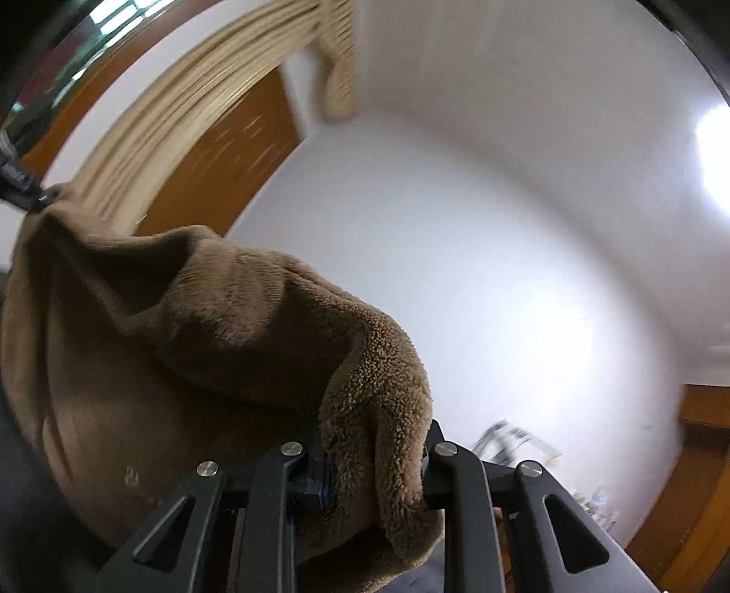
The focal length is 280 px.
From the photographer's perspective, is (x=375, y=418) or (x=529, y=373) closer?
(x=375, y=418)

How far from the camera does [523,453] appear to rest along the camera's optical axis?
1632mm

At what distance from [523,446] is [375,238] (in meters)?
1.825

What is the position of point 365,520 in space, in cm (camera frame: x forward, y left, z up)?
(6.2, 0.0, -5.5)

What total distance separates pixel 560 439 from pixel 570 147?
2179 millimetres

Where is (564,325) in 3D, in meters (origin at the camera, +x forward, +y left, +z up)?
(1.716, -1.467, -0.059)

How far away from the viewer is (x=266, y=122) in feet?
5.350

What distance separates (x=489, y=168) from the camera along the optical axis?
6.266ft

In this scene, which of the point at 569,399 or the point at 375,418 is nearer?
the point at 375,418

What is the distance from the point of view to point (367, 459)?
0.231ft

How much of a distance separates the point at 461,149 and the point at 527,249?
99.8cm

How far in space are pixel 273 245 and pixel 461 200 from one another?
4.643 feet

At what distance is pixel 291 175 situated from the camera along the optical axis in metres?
2.051

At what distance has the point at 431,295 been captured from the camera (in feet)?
5.830

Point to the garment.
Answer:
(205, 329)

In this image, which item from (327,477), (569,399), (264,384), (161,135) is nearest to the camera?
(327,477)

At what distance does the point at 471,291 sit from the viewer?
1.768m

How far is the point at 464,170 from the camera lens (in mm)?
1916
